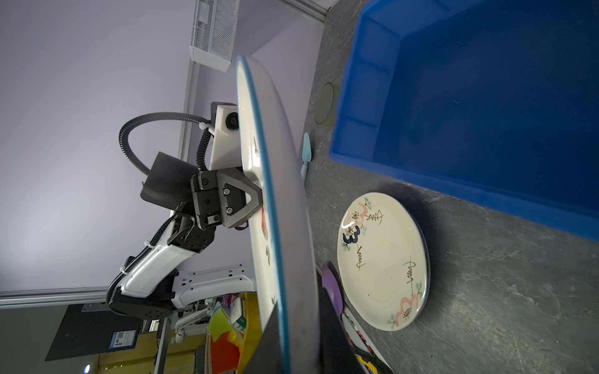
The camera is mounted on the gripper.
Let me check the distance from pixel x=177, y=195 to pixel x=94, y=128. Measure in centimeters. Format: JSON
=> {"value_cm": 53.6}
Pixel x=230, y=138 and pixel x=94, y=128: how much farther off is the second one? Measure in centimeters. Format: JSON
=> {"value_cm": 33.8}
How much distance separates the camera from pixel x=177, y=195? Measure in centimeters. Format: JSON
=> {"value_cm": 30.3}
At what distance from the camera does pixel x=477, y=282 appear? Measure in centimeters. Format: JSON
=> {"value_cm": 24.2}
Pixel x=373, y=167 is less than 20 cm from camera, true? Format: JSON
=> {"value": false}
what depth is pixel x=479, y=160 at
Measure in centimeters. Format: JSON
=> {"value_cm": 24.9}
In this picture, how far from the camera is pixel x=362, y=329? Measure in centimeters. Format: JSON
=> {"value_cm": 39.6}
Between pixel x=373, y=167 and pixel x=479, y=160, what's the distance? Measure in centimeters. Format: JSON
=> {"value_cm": 12.0}
